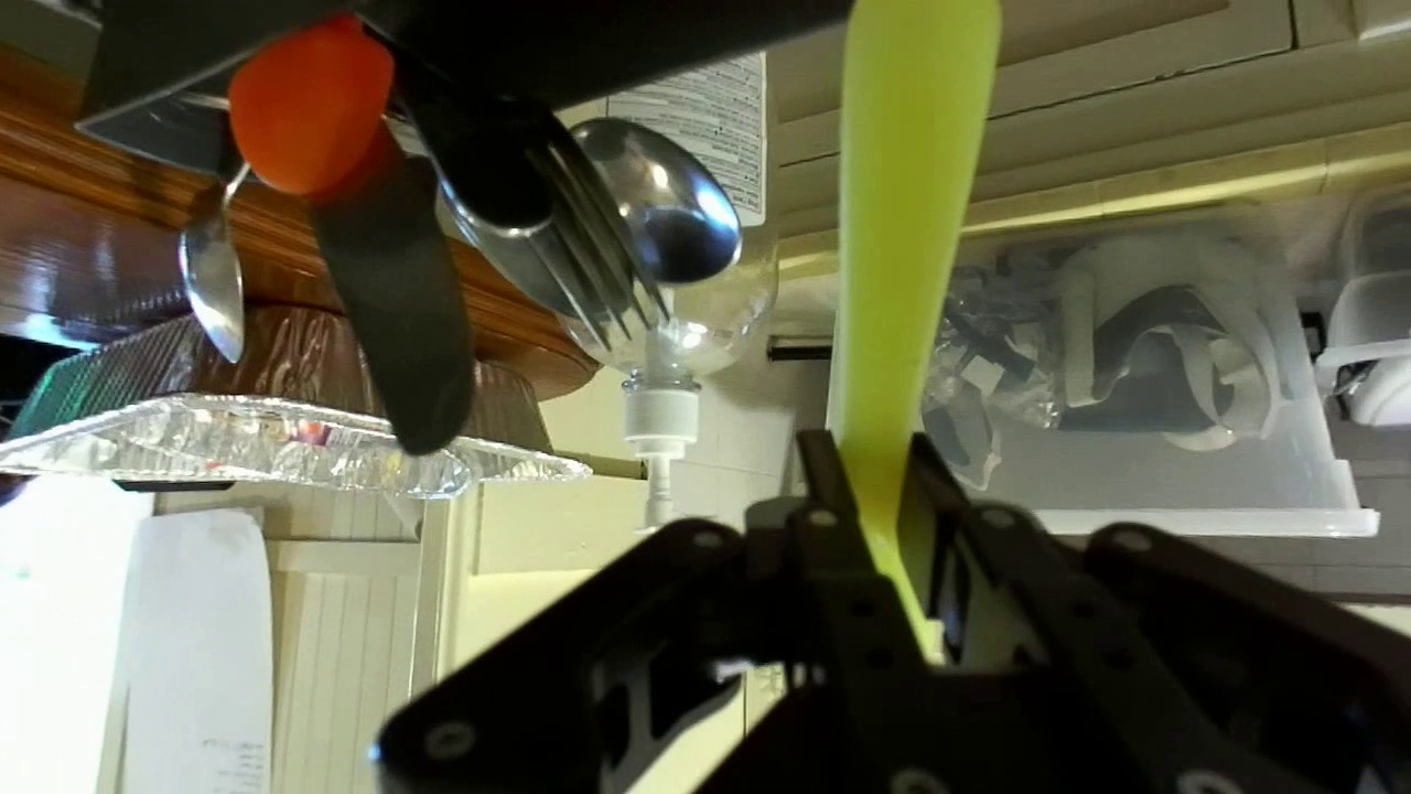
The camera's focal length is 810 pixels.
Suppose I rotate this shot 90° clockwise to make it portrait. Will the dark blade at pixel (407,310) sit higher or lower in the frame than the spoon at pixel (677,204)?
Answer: higher
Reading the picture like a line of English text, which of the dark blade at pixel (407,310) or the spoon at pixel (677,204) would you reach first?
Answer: the dark blade
